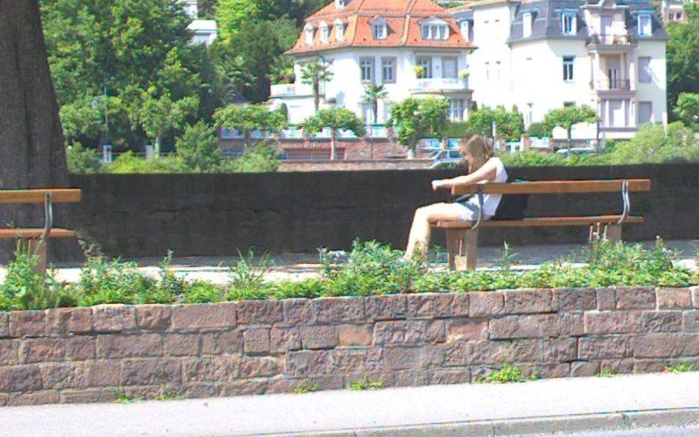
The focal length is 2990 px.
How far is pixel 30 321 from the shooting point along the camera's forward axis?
816 inches

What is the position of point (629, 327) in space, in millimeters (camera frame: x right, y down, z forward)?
(2168, 838, 23017)

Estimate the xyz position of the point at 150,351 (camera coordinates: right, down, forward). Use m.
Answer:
(-1.40, 0.93, 21.16)

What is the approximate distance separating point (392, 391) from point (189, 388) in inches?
61.9

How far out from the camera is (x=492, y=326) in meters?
22.4

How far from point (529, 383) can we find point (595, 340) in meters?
0.70

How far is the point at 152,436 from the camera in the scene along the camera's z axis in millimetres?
18477

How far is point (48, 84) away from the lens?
28.2 m

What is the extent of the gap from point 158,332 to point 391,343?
1908 millimetres

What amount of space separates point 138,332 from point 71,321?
1.65 ft

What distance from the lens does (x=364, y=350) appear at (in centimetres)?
2195

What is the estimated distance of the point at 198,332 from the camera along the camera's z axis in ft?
69.9

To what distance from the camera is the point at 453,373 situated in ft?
72.8

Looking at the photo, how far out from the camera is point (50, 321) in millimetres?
20771

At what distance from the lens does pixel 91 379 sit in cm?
2092

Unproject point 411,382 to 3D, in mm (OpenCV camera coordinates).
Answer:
(457, 1206, 22088)
